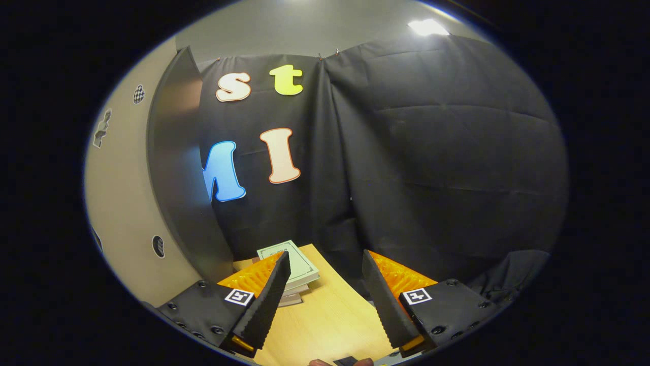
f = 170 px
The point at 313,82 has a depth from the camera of 78.5 cm.
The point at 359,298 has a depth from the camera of 44.1 cm.
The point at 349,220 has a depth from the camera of 88.6 cm.
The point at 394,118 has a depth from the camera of 59.2 cm.
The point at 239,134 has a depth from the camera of 64.0 cm.
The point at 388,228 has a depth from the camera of 71.9 cm.
